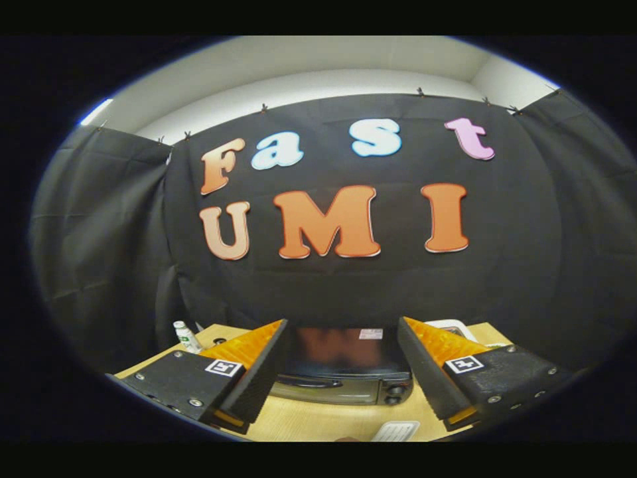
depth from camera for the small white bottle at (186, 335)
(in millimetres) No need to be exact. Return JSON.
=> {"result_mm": 507}
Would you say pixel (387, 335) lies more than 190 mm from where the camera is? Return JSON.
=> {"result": true}
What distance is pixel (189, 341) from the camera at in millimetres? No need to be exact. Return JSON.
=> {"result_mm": 504}
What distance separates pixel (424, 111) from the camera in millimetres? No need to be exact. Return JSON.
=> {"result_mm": 636}
